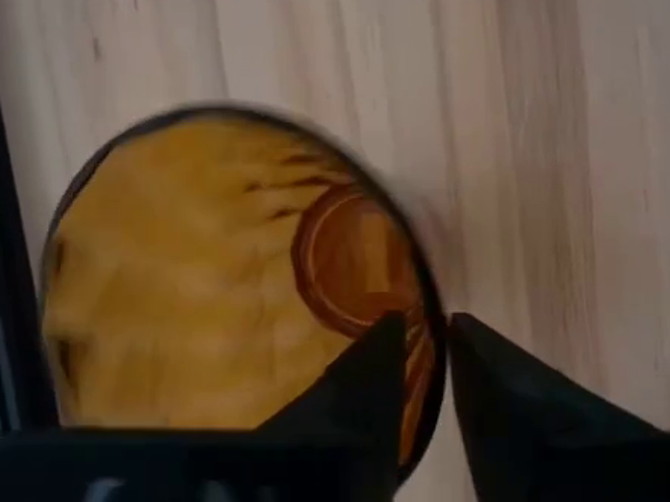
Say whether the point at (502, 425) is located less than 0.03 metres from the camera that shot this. No
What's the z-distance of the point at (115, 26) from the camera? ~0.243 metres
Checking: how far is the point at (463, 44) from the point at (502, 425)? ~0.157 metres
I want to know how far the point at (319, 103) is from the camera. ~0.209 metres
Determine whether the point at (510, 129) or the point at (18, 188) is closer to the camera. The point at (510, 129)
